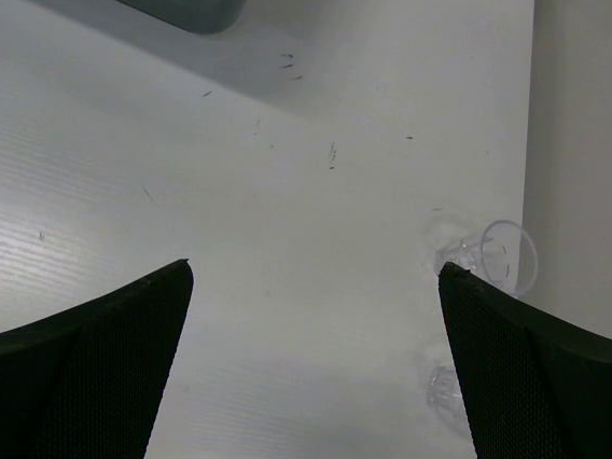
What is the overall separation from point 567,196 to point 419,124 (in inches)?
6.99

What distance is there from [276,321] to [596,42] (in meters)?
0.46

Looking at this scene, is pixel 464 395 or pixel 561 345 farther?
pixel 464 395

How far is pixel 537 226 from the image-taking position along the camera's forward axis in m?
0.45

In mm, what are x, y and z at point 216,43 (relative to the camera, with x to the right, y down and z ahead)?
(-75, -156, 354)

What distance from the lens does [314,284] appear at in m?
0.34

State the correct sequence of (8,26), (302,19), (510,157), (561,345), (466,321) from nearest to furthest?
(561,345) → (466,321) → (8,26) → (302,19) → (510,157)

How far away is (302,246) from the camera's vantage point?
347mm

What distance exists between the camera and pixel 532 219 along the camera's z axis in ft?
1.52

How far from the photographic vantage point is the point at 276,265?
0.34m

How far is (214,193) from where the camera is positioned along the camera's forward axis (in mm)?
330

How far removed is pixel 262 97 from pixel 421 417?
0.998ft

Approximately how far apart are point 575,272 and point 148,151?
0.40 metres

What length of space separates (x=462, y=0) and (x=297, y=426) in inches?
19.09

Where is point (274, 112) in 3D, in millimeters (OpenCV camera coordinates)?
(-27, -100, 361)

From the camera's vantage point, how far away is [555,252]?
0.42 meters

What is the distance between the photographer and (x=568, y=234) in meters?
0.42

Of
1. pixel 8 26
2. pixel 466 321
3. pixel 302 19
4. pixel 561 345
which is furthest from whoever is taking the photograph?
pixel 302 19

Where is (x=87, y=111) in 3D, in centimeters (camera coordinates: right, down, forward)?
(-15.7, -8.5, 30.8)

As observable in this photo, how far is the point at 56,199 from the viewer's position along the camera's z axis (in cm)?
29.1

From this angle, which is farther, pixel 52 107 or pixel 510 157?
pixel 510 157

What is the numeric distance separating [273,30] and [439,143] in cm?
19.4

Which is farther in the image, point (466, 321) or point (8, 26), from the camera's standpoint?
point (8, 26)
